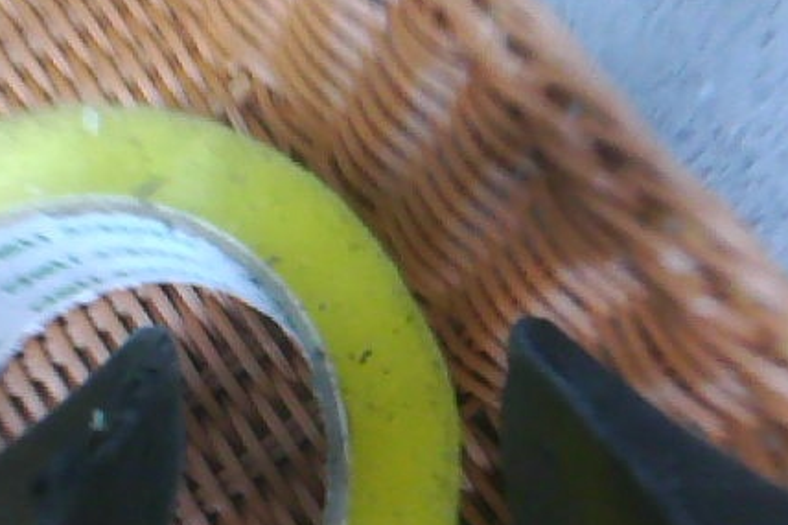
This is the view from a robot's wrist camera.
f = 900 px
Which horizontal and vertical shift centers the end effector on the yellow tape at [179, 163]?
Go 0.9 in left and 0.9 in up.

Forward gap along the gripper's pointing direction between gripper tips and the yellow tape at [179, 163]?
Approx. 1.5 in.

